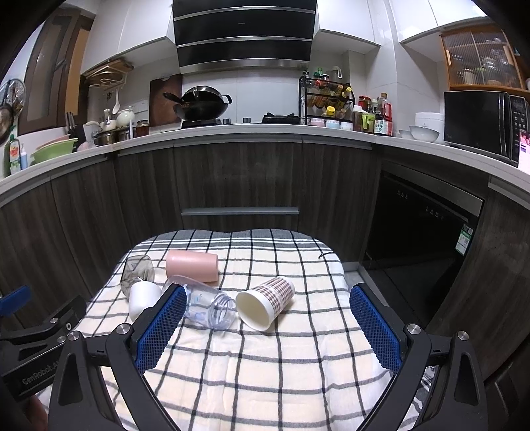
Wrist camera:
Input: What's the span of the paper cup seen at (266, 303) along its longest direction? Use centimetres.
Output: Roughly 10.3 cm.
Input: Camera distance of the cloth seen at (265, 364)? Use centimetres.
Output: Roughly 24.8 cm.
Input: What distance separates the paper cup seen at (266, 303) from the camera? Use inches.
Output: Roughly 11.4 in.
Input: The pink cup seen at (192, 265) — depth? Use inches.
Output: Roughly 15.1 in.
